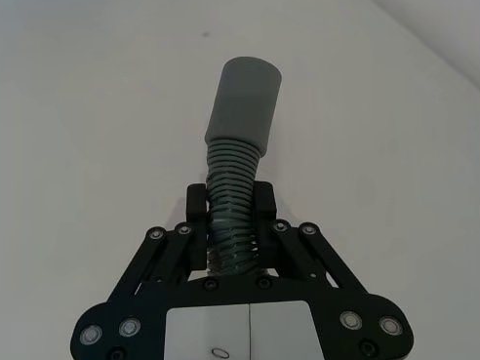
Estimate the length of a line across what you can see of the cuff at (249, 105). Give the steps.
Actual span ~ 2.7 cm
Edge pixels: (215, 97), (273, 111)
Span in pixels = sqrt((273 - 215)**2 + (111 - 97)**2) = 60 px
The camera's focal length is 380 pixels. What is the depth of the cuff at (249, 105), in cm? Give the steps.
Depth = focal length * actual span / span in pixels = 380 * 2.7 / 60 = 17.1 cm
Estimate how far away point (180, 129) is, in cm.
27.2
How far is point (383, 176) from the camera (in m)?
0.268
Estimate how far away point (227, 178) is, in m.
0.161
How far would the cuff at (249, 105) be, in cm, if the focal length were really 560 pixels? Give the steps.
Depth = focal length * actual span / span in pixels = 560 * 2.7 / 60 = 25.2 cm
